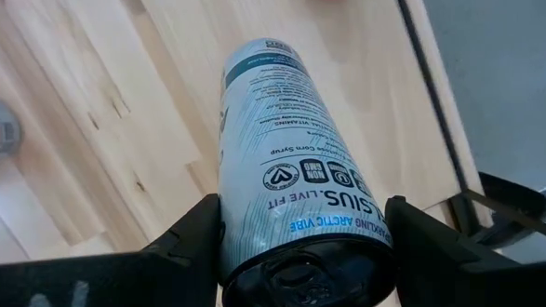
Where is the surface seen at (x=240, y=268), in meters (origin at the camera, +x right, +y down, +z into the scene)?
(-0.008, 0.029, 0.075)

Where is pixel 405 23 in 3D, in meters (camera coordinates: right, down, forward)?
(0.117, -0.115, 0.265)

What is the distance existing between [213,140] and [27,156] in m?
0.19

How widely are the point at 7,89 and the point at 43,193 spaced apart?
0.11 m

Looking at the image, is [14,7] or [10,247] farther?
[10,247]

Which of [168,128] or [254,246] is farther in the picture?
[168,128]

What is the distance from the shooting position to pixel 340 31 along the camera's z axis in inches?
10.28

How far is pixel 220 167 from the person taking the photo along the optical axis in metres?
0.11

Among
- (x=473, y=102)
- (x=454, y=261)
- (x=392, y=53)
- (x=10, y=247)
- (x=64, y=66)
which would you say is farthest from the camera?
(x=473, y=102)

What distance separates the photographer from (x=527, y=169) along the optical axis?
1140 mm

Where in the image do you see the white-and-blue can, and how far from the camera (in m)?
(290,168), 0.089 m

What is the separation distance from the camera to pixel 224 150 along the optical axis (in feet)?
0.38

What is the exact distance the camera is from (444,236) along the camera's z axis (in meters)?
0.07

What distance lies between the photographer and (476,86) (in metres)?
1.07

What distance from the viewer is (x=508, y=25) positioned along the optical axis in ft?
3.42

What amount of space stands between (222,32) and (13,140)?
0.758 ft

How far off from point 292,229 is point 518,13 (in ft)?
4.54

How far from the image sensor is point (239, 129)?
0.375 ft
